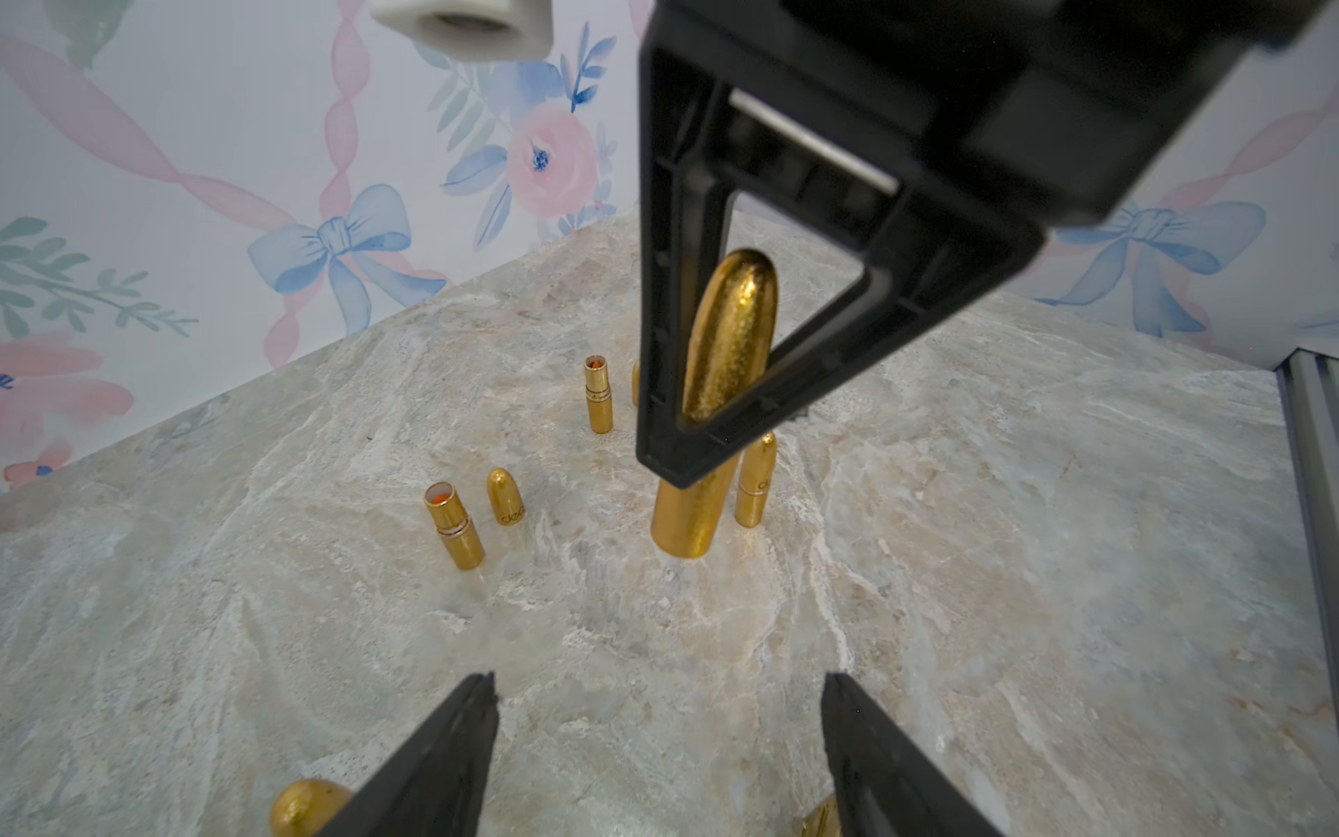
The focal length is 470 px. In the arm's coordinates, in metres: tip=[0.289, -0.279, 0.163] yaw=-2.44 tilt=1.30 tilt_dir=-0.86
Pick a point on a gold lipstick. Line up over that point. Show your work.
Gold lipstick: at (724, 348)
Where the gripper would land: below the image
Offset right in the image ≈ 0.016 m
Offset up in the image ≈ 0.050 m
Image right, in the arm's axes = (cos(yaw), sin(yaw)) = (cos(-2.44), sin(-2.44)) = (-0.764, -0.645)
Image up, in the arm's axes = (-sin(yaw), cos(yaw)) = (0.645, -0.764)
Move = offset right × image right + offset up × image up = 0.016 × (-0.764, -0.645) + 0.050 × (0.645, -0.764) = (0.020, -0.049) m
Target = tip + move = (0.289, -0.279) + (0.020, -0.049) = (0.309, -0.328) m
Distance to move = √(0.020² + (-0.049)²) = 0.053 m
Lined up already (within 0.02 m)? 0.053 ≥ 0.02, so no
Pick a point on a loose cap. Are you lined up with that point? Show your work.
Loose cap: at (505, 496)
Where the gripper would land: below the image
Offset right in the image ≈ -0.103 m
Offset up in the image ≈ 0.157 m
Image right, in the arm's axes = (cos(yaw), sin(yaw)) = (cos(-2.44), sin(-2.44)) = (-0.764, -0.645)
Image up, in the arm's axes = (-sin(yaw), cos(yaw)) = (0.645, -0.764)
Move = offset right × image right + offset up × image up = -0.103 × (-0.764, -0.645) + 0.157 × (0.645, -0.764) = (0.180, -0.054) m
Target = tip + move = (0.289, -0.279) + (0.180, -0.054) = (0.469, -0.333) m
Distance to move = √(0.180² + (-0.054)²) = 0.188 m
Lined up (within 0.02 m)? 0.188 ≥ 0.02, so no
